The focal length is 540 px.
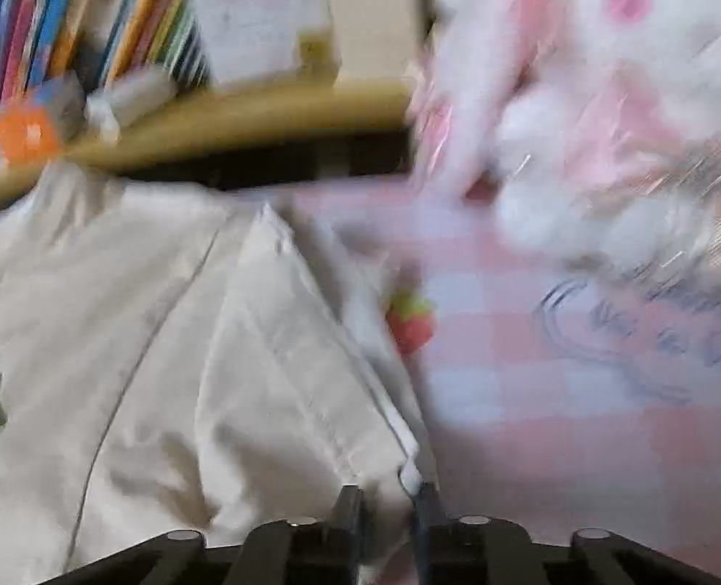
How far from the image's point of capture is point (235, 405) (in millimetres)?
180

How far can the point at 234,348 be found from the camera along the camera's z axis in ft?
0.690

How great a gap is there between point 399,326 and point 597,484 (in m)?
0.099

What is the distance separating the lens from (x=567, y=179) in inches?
7.76

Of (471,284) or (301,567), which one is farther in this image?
(471,284)

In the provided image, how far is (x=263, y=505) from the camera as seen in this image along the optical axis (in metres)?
0.146

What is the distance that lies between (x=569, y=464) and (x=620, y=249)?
0.089 meters

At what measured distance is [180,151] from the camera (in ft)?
1.069

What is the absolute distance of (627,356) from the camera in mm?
190

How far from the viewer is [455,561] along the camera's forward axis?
8.2 centimetres

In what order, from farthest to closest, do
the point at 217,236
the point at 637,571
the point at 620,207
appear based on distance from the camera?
the point at 217,236
the point at 620,207
the point at 637,571

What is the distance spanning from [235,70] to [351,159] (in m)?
0.100

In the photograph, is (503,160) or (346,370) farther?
(503,160)

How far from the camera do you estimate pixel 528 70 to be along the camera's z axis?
200 millimetres

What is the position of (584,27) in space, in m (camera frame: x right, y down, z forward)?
(0.080, -0.101, 0.172)

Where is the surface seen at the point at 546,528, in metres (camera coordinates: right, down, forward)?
(0.058, 0.072, 0.150)

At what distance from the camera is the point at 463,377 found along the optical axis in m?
0.196

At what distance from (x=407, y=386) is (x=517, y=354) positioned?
4.9 cm

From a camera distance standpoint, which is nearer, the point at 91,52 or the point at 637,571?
the point at 637,571

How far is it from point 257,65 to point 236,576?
0.320 metres

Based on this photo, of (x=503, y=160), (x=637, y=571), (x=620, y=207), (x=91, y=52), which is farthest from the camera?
(x=91, y=52)

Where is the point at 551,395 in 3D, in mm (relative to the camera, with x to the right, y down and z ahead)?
(69, 36, 184)

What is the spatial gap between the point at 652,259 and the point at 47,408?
0.266m
